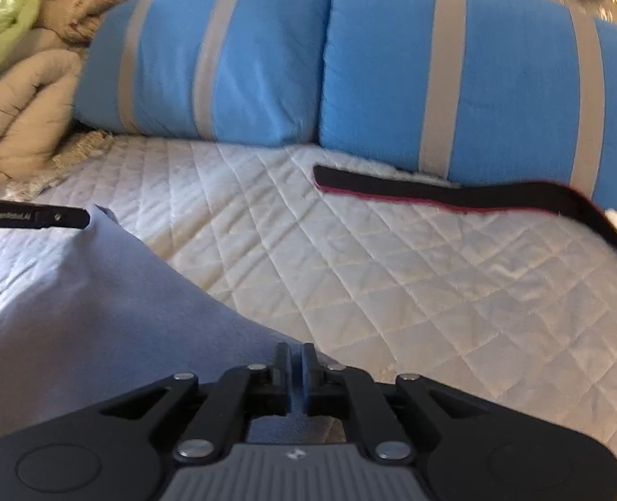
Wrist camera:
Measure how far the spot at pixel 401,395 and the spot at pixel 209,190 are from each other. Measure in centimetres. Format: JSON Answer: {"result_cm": 36.4}
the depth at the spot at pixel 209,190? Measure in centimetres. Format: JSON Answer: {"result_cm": 39.3}
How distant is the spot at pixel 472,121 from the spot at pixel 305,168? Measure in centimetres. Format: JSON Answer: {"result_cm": 24.1}
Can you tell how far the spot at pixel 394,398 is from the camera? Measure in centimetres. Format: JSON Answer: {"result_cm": 8.1}
